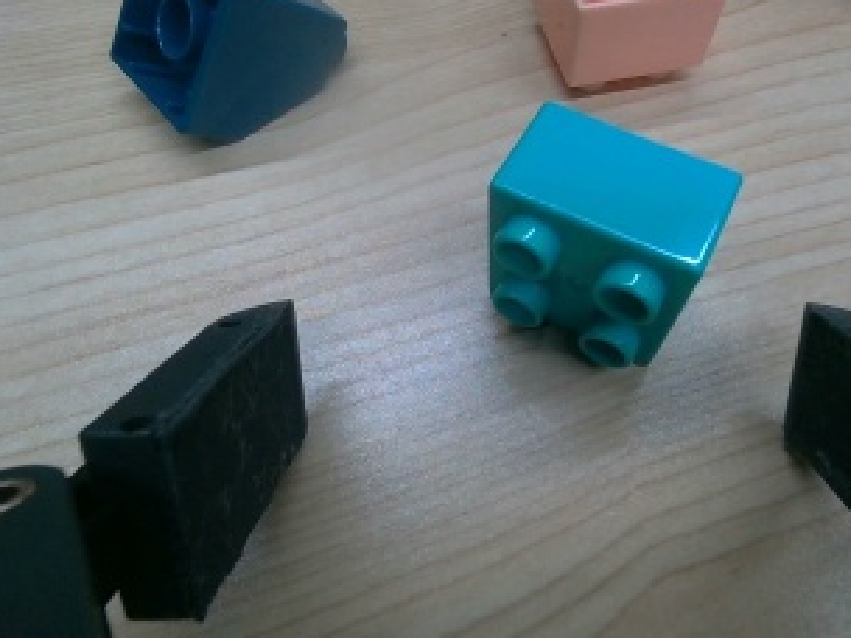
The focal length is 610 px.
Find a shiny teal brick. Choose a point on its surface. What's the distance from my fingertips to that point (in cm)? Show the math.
Where the fingertips would meet: at (539, 343), depth ≈ 11.4 cm
Shiny teal brick: at (611, 205), depth ≈ 8.5 cm
Ahead = object depth - fingertip depth = 8.5 - 11.4 = -2.9 cm
Right of the fingertips ≈ 0.8 cm
Down from the fingertips ≈ -2.1 cm
Distance = √(ahead² + right² + down²) = √((-2.9)² + 0.8² + (-2.1)²) = 3.7 cm
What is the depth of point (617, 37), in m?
0.12
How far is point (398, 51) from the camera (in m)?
0.14
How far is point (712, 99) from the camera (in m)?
0.14
